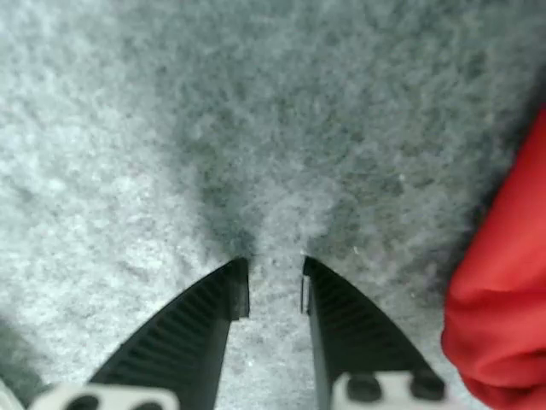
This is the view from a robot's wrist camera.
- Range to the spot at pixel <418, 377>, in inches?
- Seen from the camera, the spot at pixel <418, 377> lies at a depth of 2.9 inches.
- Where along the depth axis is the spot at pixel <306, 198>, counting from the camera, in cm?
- Relative to the camera, the spot at pixel <306, 198> sits at a depth of 10.2 centimeters.
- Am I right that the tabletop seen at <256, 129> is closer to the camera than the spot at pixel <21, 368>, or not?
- yes
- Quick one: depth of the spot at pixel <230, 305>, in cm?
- Relative to the camera, the spot at pixel <230, 305> sits at a depth of 11.2 centimeters.
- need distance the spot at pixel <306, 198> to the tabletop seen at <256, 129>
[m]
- The actual distance between the spot at pixel <306, 198> and the tabletop seen at <256, 129> is close to 0.025 meters.
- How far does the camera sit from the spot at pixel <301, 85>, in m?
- The spot at pixel <301, 85> has a depth from the camera of 0.081 meters.
